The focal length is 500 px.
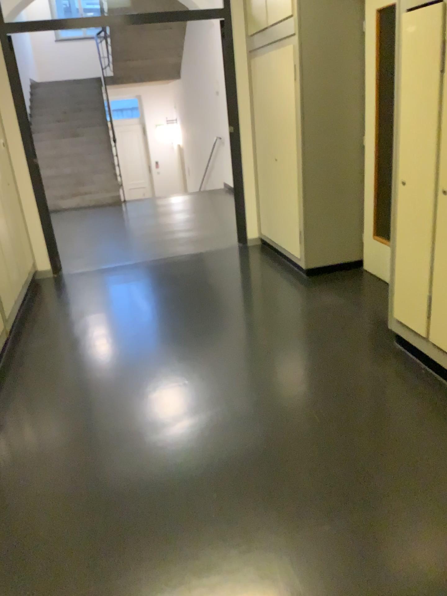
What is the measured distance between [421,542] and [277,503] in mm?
518

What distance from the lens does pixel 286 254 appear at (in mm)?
4617

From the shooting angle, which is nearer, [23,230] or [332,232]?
[332,232]

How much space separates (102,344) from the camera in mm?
3391

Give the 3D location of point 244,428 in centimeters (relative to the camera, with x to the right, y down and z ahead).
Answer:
(10, 65, 238)

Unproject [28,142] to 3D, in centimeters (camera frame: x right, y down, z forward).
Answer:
(-185, -142, 475)

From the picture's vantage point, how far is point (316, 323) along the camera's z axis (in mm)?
3410

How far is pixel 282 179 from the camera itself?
4.32 metres

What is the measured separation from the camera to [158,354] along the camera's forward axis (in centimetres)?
319

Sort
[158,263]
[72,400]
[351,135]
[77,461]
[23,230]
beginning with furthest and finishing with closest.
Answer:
1. [158,263]
2. [23,230]
3. [351,135]
4. [72,400]
5. [77,461]

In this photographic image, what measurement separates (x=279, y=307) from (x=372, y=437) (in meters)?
1.61

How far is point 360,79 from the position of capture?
3.76 metres

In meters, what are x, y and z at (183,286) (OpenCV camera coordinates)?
(-0.33, -0.04, 4.30)

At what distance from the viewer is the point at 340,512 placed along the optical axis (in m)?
1.85

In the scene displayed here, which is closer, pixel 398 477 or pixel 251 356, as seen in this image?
pixel 398 477

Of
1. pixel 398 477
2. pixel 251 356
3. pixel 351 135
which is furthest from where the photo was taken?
pixel 351 135

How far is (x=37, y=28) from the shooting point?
14.0 ft

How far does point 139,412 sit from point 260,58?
317 centimetres

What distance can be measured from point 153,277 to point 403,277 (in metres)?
2.49

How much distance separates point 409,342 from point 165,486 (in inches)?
62.2

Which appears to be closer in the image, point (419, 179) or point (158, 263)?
point (419, 179)

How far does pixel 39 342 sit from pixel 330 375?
2.04 m

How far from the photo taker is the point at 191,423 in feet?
8.03
